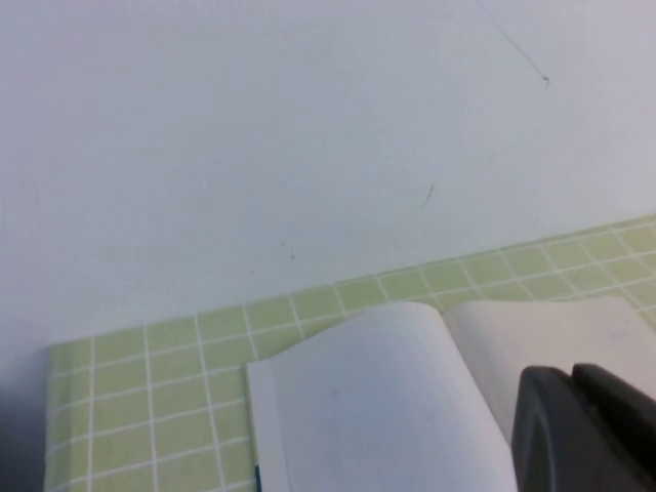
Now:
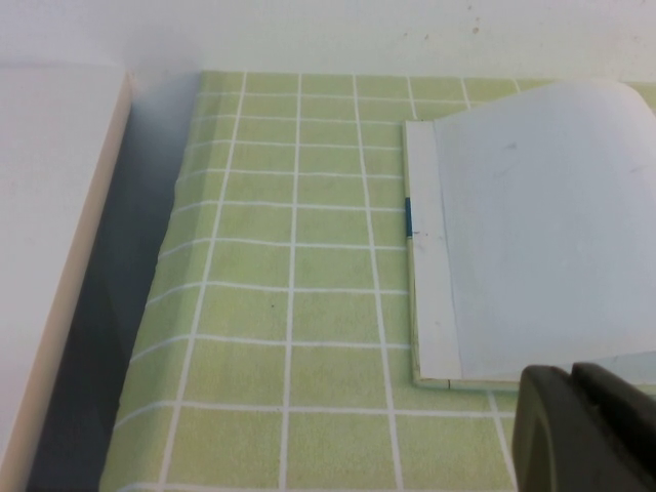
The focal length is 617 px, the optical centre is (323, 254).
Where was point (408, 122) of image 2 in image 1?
[249, 364]
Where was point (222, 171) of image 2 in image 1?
[85, 480]
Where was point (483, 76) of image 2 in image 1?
[308, 287]
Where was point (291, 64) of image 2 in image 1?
[134, 320]
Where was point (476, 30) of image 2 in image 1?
[291, 260]
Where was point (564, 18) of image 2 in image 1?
[360, 236]
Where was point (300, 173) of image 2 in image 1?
[158, 459]
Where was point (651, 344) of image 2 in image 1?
out of view
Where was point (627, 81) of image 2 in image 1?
[427, 263]
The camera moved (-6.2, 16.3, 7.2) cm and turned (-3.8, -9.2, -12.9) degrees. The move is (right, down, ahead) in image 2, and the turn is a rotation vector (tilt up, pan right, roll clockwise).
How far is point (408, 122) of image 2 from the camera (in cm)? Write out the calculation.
In image 1: (249, 364)
Lens distortion: small
Corrected for the turn = (249, 364) rotated by (3.8, 9.2, 12.9) degrees = (330, 314)
Parallax in y = 314 - 122 = 192 px
Pixels from centre = 314 - 254 = 60 px
Depth = (focal length · move down - pixels from centre · move ahead) / parallax = (617 · 16.3 - 60 · 7.2) / 192 = (10057.1 - 432) / 192 = 9625.1 / 192 = 50.1 cm
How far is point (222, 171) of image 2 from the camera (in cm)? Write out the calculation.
In image 1: (85, 480)
Lens distortion: small
Corrected for the turn = (85, 480) rotated by (3.8, 9.2, 12.9) degrees = (159, 381)
Parallax in y = 381 - 171 = 210 px
Pixels from centre = 381 - 254 = 127 px
Depth = (focal length · move down - pixels from centre · move ahead) / parallax = (617 · 16.3 - 127 · 7.2) / 210 = (10057.1 - 914.4) / 210 = 9142.7 / 210 = 43.5 cm
